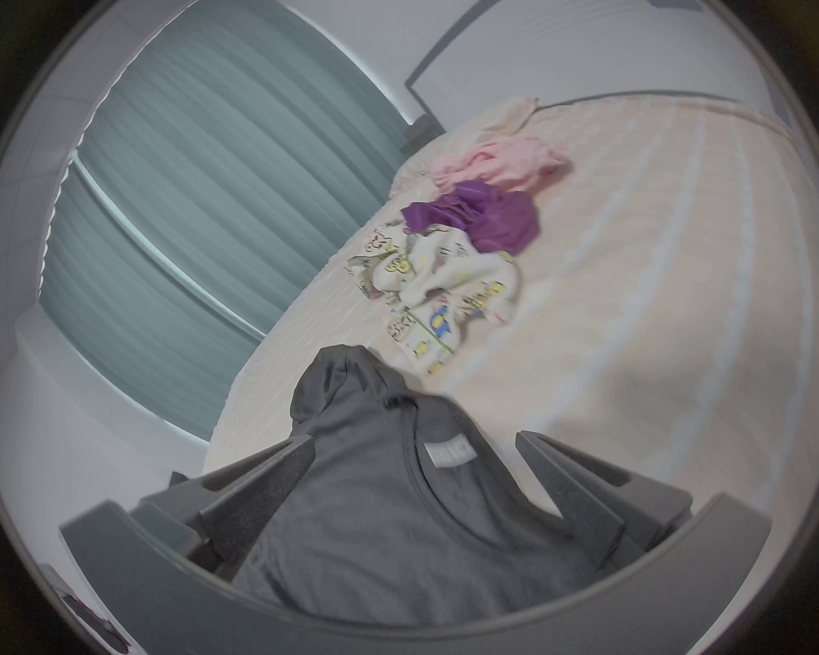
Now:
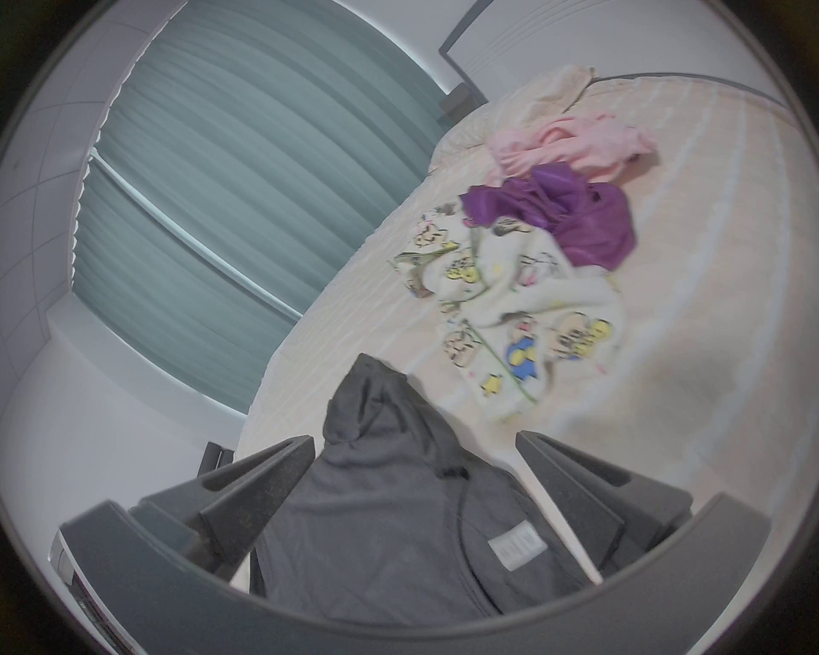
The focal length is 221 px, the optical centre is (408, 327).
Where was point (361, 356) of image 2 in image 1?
[322, 349]
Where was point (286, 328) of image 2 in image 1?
[248, 348]
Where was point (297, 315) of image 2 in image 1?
[260, 334]
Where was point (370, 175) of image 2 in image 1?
[335, 199]
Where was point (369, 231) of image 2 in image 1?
[332, 251]
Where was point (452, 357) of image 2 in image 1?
[393, 335]
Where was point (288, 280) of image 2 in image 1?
[252, 299]
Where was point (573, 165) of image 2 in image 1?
[492, 180]
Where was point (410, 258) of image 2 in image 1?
[361, 261]
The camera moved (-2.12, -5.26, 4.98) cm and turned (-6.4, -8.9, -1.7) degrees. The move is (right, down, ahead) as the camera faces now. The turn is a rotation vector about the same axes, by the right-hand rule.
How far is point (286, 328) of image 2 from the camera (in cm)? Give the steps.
Match in image 1: (248, 348)
Lens distortion: too large to triangulate
Estimated depth ≈ 161.6 cm
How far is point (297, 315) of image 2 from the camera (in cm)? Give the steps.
Match in image 1: (260, 334)
Lens distortion: too large to triangulate
Estimated depth ≈ 156.0 cm
